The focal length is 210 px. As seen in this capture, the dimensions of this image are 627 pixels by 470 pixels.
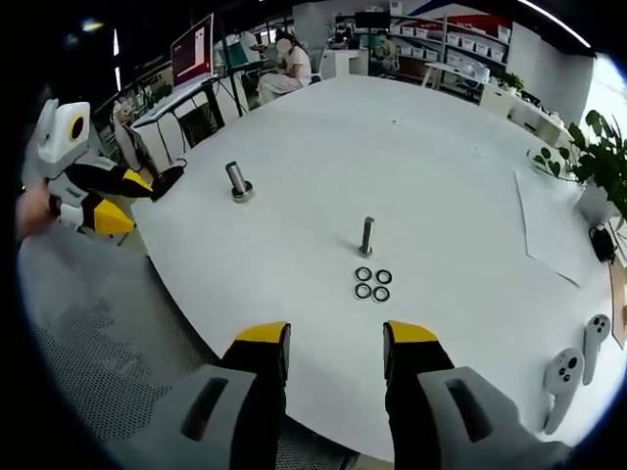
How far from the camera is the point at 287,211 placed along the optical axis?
29.7 cm

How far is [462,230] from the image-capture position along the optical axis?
25.5 centimetres

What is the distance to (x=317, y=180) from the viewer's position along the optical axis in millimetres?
334

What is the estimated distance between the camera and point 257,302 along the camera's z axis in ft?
0.716

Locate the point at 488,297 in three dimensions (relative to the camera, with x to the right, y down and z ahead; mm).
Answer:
(202, 81, 193)

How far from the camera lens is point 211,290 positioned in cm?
22.9

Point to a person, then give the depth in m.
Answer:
(292, 61), 1.678 m

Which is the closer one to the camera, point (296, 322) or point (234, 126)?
point (296, 322)

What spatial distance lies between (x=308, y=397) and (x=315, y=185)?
293mm

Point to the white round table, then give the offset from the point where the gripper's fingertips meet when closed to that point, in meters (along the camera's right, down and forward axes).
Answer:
(441,166), offset (0.209, -0.183, 0.216)

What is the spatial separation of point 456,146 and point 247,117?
24.90 inches

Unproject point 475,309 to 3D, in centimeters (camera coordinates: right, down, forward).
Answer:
(17.6, 9.2, 18.7)

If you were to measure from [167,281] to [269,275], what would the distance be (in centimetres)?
17.5

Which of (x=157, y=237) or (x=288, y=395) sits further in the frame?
(x=157, y=237)

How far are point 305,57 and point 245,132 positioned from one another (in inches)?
82.84

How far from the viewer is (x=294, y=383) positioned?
0.535ft

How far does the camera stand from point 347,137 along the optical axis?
419mm

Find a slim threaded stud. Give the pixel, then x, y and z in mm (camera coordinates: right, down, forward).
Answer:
(367, 236), at (42, 4, 214)

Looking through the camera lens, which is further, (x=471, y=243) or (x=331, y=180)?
(x=331, y=180)

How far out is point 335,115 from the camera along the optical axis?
1.661ft
